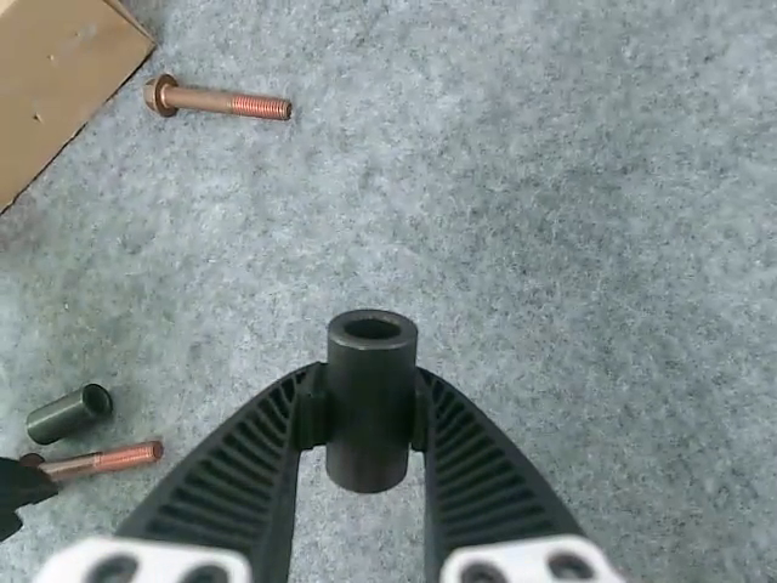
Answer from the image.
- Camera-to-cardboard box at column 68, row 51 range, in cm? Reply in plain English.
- The distance between the lens and the cardboard box at column 68, row 51 is 26.0 centimeters.
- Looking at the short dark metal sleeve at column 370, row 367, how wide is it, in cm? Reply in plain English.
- The short dark metal sleeve at column 370, row 367 is approximately 1.9 centimeters in width.
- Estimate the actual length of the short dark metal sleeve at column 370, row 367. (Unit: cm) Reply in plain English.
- The estimate for the length of the short dark metal sleeve at column 370, row 367 is 4.2 centimeters.
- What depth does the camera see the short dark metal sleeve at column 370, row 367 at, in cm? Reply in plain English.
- The depth of the short dark metal sleeve at column 370, row 367 is 11.4 centimeters.
